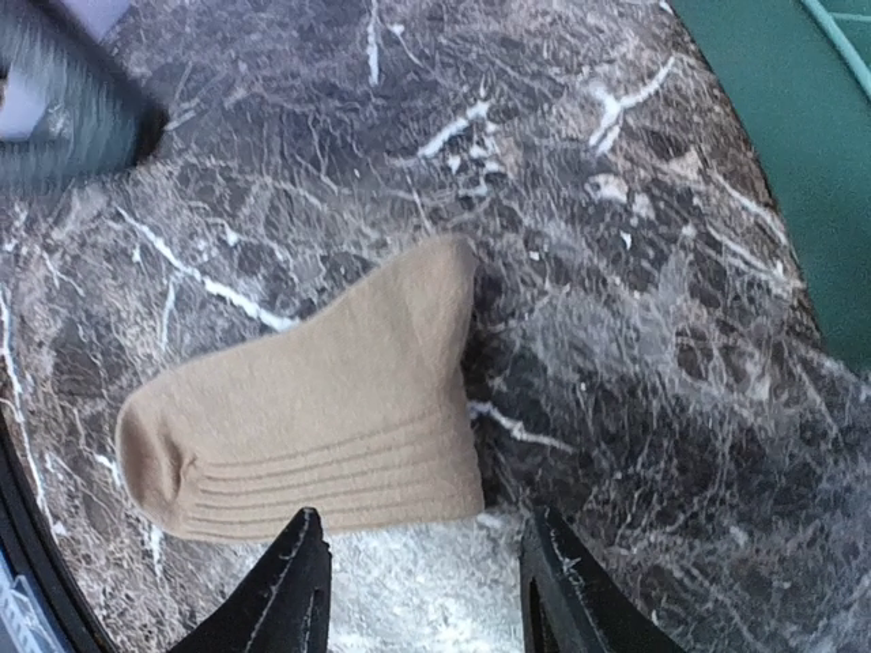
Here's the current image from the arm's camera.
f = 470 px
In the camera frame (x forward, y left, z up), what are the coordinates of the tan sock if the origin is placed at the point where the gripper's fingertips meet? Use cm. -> (6.0, 3.0, 2.2)
